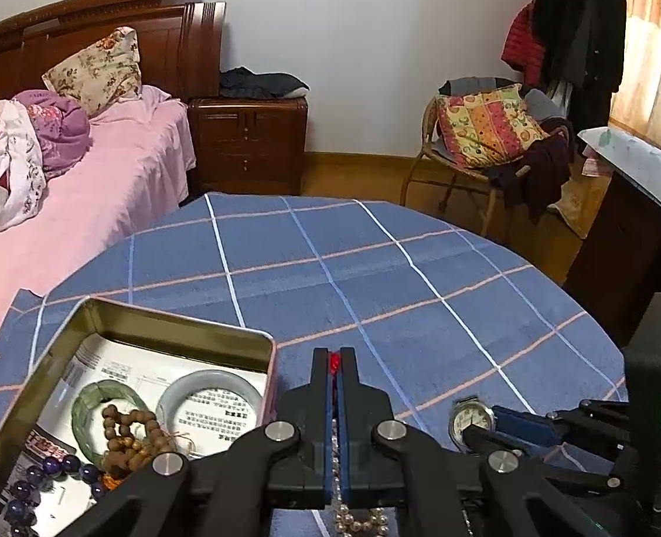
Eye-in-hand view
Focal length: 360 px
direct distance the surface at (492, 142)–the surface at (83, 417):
144.1 centimeters
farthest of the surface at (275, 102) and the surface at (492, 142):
the surface at (275, 102)
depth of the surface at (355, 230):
40.3 centimeters
